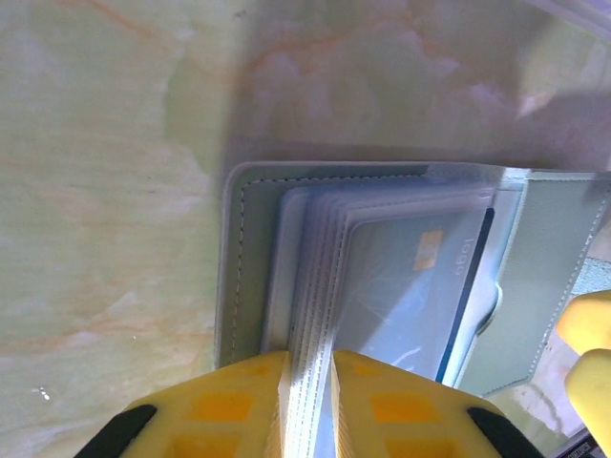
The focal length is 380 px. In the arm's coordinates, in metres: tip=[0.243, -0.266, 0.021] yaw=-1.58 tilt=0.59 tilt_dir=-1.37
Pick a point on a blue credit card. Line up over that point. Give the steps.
Blue credit card: at (410, 287)
Where the gripper would land: (309, 345)
Gap right in the image ≈ 0.027 m
Gap up in the image ≈ 0.011 m
Image right, in the arm's axes = (cos(yaw), sin(yaw)) = (cos(-1.58), sin(-1.58)) = (-0.009, -1.000)
Image up, in the arm's axes = (-sin(yaw), cos(yaw)) = (1.000, -0.009)
Move = gap right × image right + gap up × image up = 0.027 × (-0.009, -1.000) + 0.011 × (1.000, -0.009) = (0.011, -0.027) m
New position = tip + move = (0.243, -0.266) + (0.011, -0.027) = (0.254, -0.293) m
Distance to move = √(0.011² + (-0.027)²) = 0.029 m
Lined up to begin with (within 0.02 m)? 0.029 ≥ 0.02, so no
